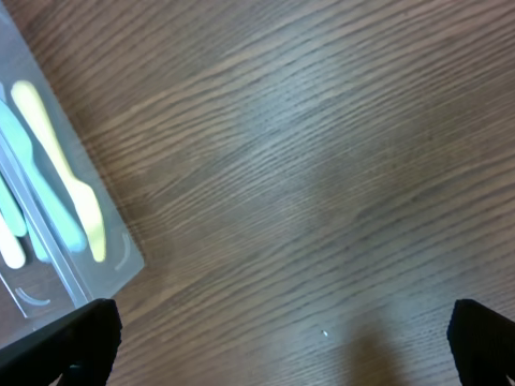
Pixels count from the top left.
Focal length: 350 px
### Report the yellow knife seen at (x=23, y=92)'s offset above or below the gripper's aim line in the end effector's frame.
up 2.4 centimetres

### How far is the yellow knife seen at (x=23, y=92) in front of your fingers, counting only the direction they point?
approx. 24.0 centimetres

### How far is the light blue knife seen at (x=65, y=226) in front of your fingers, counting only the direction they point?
approx. 20.9 centimetres

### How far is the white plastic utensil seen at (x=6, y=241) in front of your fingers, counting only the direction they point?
approx. 21.7 centimetres

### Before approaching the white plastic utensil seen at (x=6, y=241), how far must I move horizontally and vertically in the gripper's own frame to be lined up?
left 27.2 centimetres, down 11.6 centimetres

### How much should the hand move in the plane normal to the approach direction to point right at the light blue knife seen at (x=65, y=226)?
left 20.2 centimetres, down 9.4 centimetres

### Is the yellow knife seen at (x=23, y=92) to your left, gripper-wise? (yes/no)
yes

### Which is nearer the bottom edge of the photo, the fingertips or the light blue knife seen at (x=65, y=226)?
the fingertips

